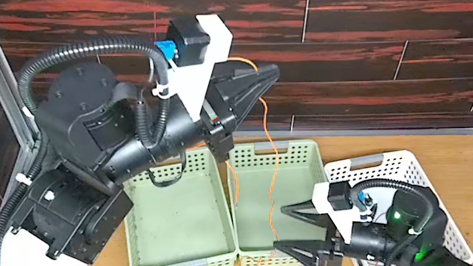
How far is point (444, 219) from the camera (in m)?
0.60
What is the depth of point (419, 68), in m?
1.10
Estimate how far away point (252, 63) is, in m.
0.47
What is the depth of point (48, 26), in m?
1.00
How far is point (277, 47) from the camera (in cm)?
101.9
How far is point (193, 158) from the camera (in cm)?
109.3
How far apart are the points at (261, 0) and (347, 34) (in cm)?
19.9
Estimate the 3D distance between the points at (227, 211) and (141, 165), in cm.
52.4
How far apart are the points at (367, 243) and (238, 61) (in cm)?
33.9
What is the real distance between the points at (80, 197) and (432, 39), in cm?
88.8
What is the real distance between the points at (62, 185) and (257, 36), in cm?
67.4
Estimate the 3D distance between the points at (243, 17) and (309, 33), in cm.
15.1
